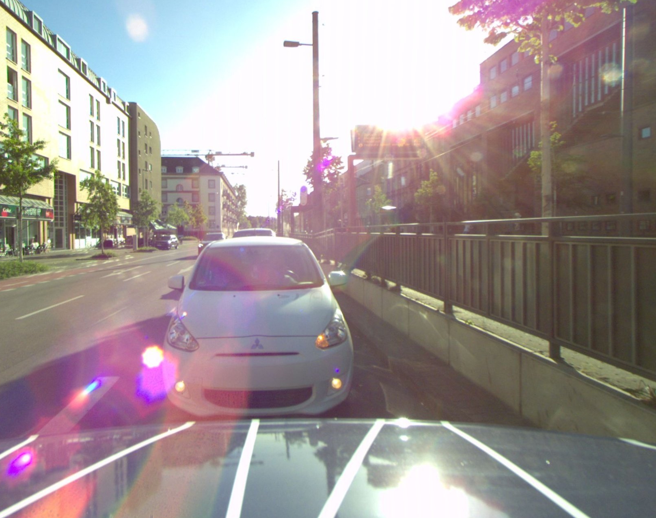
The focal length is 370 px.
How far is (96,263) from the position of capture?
70.3ft

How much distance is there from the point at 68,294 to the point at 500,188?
1871 inches

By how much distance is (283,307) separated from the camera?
138 inches

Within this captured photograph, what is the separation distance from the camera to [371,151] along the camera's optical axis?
875cm

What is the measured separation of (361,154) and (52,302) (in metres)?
8.61

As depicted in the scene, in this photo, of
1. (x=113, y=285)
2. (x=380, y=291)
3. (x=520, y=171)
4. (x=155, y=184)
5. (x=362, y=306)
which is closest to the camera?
(x=380, y=291)

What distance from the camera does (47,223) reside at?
2720cm

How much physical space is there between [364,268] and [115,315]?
206 inches

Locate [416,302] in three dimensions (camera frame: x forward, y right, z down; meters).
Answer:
(4.97, 1.02, 0.53)

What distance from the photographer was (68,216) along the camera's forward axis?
31000 mm

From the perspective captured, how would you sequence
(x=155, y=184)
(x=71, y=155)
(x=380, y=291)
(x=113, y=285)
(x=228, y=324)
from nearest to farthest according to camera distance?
1. (x=228, y=324)
2. (x=380, y=291)
3. (x=113, y=285)
4. (x=71, y=155)
5. (x=155, y=184)

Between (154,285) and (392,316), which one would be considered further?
(154,285)

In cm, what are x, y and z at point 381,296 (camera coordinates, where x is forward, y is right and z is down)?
(606, 75, 56)

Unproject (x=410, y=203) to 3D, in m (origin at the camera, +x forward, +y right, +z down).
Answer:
(62.12, 12.27, -8.89)

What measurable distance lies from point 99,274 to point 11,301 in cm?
640

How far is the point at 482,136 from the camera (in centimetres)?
4952

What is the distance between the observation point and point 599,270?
2.47 meters

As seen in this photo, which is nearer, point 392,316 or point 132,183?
point 392,316

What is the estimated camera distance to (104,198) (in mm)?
24066

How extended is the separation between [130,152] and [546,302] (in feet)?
174

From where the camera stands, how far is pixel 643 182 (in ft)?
100

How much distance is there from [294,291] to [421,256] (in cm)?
188
